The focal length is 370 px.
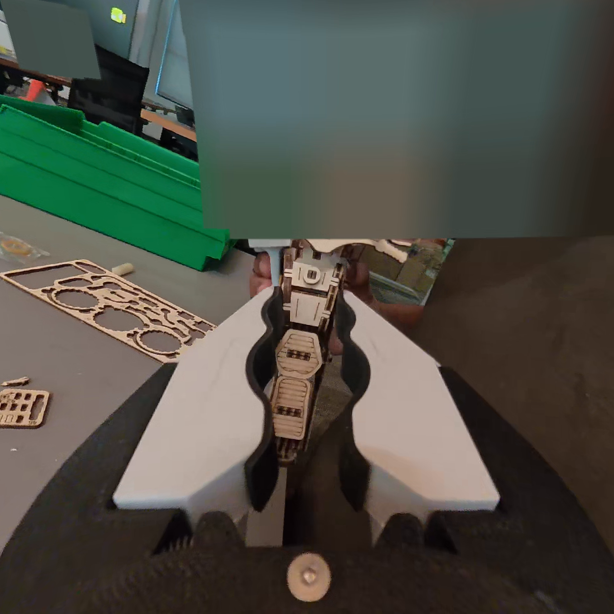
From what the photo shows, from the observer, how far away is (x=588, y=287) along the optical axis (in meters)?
0.171

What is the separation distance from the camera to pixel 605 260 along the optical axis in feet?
0.529

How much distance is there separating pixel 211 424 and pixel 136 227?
451 millimetres

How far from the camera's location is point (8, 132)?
422 millimetres

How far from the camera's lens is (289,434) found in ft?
0.444

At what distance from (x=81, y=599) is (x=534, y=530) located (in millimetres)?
69

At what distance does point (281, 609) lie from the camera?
4.5cm

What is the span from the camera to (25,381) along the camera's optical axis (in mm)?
224

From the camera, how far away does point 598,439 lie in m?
0.134

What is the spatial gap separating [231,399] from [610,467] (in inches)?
5.20

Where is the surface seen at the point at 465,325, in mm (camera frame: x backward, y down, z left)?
(-234, 13, -103)

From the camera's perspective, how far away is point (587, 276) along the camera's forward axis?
6.75 inches

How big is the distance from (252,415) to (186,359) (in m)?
0.028

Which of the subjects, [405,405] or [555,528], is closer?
[555,528]

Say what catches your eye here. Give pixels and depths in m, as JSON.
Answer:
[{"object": "grey desk", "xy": [21, 316], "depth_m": 0.278}, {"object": "wooden model assembly", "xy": [297, 368], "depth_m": 0.140}, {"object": "green bin", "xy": [87, 170], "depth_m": 0.437}]

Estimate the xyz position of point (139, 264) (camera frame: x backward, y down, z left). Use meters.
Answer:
(-0.437, -0.047, 0.195)
